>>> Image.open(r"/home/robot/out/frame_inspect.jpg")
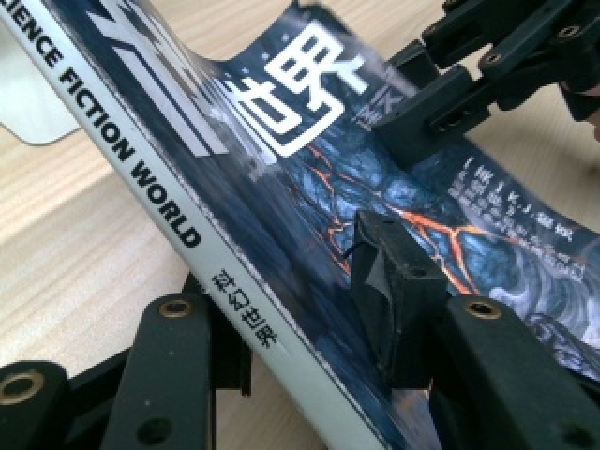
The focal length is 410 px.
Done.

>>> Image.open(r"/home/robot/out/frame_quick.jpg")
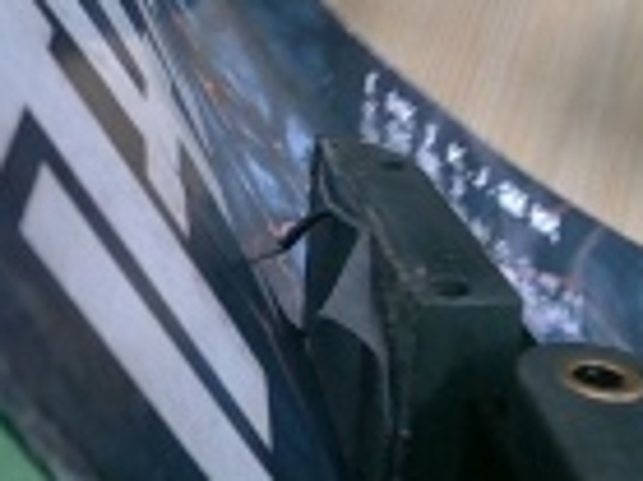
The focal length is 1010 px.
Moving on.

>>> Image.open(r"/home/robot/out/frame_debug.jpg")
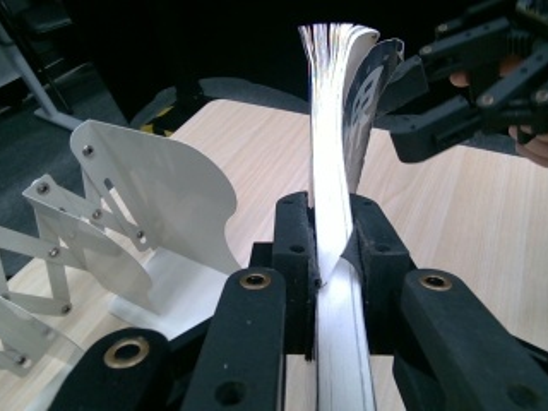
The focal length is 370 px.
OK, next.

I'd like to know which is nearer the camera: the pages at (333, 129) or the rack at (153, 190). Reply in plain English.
Pretty sure it's the pages.
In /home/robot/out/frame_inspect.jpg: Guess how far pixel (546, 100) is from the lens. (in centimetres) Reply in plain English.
Its depth is about 27.9 cm.
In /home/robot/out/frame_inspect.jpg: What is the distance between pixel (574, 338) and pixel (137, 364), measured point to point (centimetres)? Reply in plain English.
16.4 cm
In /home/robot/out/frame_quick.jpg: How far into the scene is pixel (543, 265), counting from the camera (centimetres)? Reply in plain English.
25.6 cm or so.
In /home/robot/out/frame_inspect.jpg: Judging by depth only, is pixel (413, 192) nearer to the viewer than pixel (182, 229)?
nope
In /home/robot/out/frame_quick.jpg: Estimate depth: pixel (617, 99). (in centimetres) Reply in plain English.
About 30.7 cm from the camera.
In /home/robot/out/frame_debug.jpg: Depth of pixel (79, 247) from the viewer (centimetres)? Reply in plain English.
Somewhere near 31.1 cm.
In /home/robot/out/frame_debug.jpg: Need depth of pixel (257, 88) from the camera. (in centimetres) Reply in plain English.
Pixel (257, 88) sits about 157.8 cm away.
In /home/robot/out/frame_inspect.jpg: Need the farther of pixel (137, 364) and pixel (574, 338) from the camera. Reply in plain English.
pixel (574, 338)
